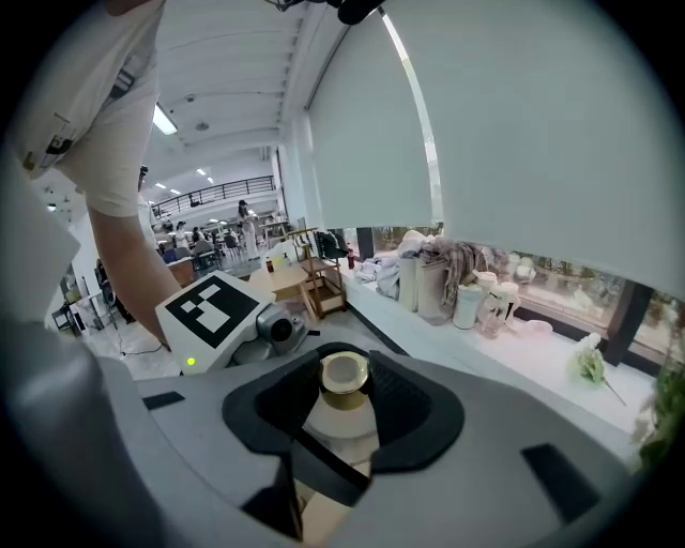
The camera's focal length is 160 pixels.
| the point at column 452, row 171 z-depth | 52.3 centimetres |
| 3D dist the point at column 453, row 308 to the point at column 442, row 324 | 7.6 centimetres |
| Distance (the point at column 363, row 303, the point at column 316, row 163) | 195.2 centimetres |
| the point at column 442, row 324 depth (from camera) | 54.7 centimetres |
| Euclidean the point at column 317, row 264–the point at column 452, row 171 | 125.0 centimetres |
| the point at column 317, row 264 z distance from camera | 150.6 centimetres |
